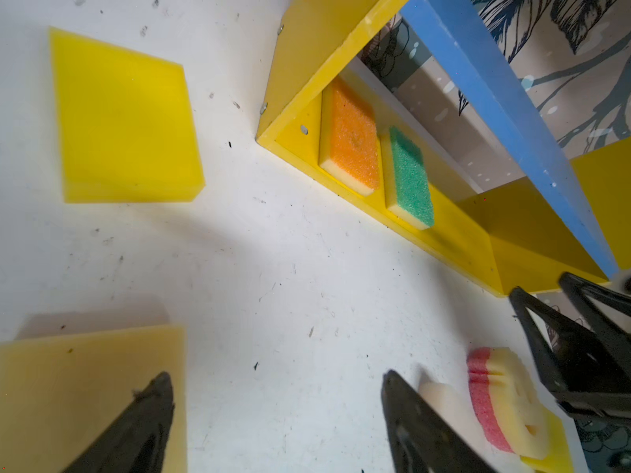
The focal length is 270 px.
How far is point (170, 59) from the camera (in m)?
0.212
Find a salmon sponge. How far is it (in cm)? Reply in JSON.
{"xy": [347, 127], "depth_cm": 27.5}
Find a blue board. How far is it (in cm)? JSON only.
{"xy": [447, 23], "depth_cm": 15.4}
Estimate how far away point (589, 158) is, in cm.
42.5
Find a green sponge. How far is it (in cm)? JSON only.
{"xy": [407, 191], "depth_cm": 32.1}
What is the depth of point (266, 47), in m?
0.293
